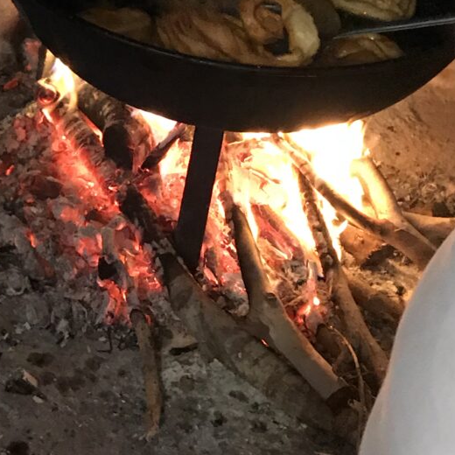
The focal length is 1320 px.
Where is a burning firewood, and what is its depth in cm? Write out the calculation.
Location: (227, 330)
Opposite edges: (121, 201), (342, 434)
Size in the image = √((342 − 121)² + (434 − 201)²) = 321 px
Actual size ≈ 31.9 cm
Depth = focal length × actual size ÷ size in the image = 1320 × 31.9 ÷ 321 = 131.2 cm
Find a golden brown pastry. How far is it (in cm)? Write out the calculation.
Location: (242, 29)
Opposite edges: (157, 24), (316, 31)
Size in the image = √((316 − 157)² + (31 − 24)²) = 159 px
Actual size ≈ 14.0 cm
Depth = focal length × actual size ÷ size in the image = 1320 × 14.0 ÷ 159 = 116.2 cm
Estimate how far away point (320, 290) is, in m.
1.39
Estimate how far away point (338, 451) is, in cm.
127.0
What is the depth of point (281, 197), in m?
1.48
